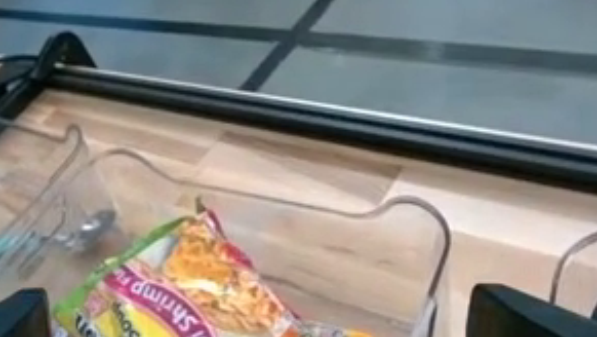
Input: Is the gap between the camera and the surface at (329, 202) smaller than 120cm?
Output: Yes.
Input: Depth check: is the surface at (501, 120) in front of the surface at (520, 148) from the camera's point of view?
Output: No.
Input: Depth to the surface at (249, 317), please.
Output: The surface at (249, 317) is at a depth of 33.7cm.
